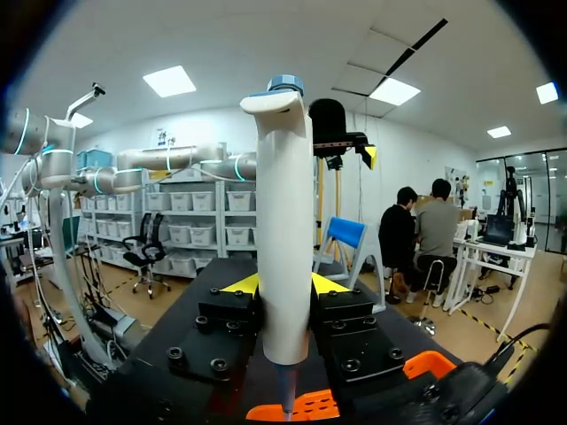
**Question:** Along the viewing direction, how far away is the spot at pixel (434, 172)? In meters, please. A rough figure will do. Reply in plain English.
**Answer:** It's roughly 3.0 meters from the lens.

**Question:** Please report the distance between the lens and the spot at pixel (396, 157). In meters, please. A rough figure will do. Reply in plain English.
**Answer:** About 2.9 meters.

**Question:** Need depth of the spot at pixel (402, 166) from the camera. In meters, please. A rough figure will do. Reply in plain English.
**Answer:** Roughly 2.9 meters.

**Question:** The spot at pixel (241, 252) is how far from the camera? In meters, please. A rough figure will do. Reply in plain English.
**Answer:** Around 2.3 meters.

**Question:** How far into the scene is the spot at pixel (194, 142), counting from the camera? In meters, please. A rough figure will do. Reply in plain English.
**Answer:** Close to 2.6 meters.

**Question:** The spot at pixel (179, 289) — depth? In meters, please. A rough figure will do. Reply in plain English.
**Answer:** About 1.9 meters.

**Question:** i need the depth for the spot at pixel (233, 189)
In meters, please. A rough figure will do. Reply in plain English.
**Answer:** It's 2.5 meters away.

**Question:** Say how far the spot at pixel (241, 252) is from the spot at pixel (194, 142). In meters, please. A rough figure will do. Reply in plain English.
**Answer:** Around 1.8 meters.

